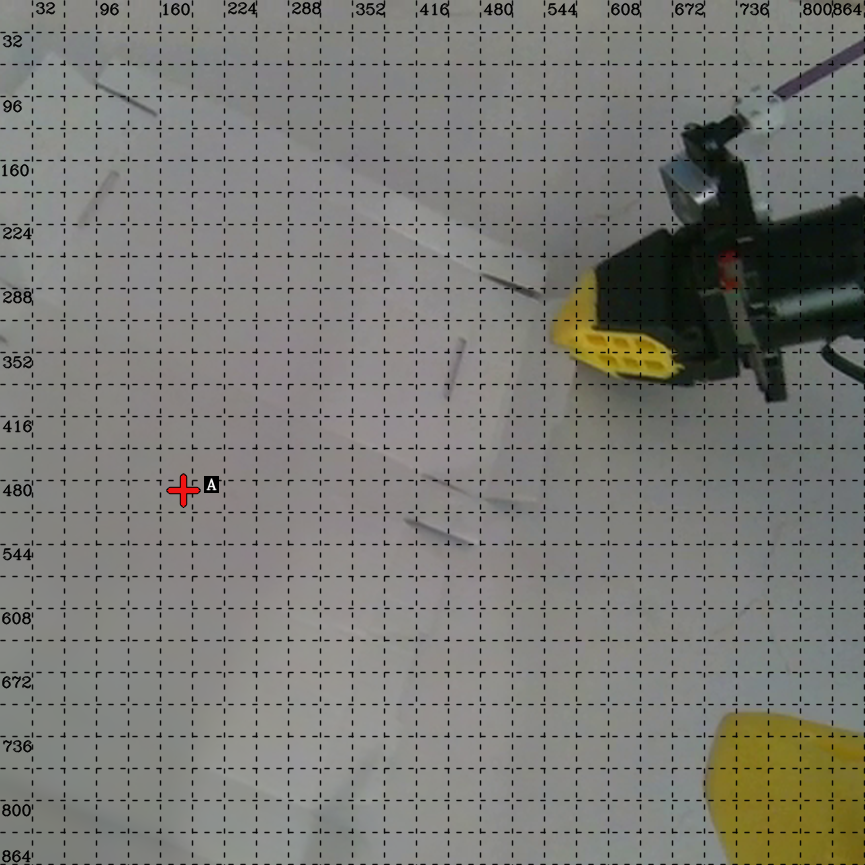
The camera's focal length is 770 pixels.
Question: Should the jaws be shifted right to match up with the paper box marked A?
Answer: No.

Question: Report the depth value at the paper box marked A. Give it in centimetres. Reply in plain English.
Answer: Maybe 32.9 centimetres.

